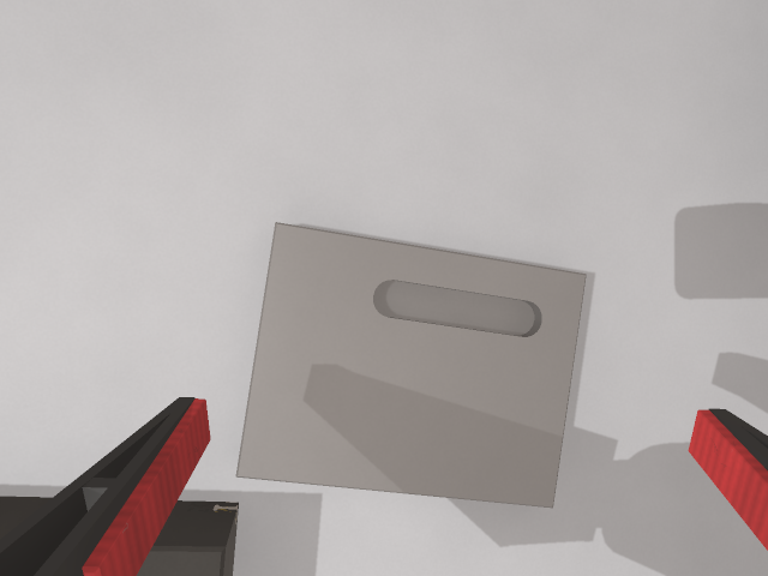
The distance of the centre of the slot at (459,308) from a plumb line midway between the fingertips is 0.025 metres.
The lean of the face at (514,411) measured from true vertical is 90 deg.
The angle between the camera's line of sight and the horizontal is 81 deg.
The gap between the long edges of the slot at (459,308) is 0.010 metres.
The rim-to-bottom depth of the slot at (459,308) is 0.005 metres.
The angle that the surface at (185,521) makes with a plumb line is 0 deg.
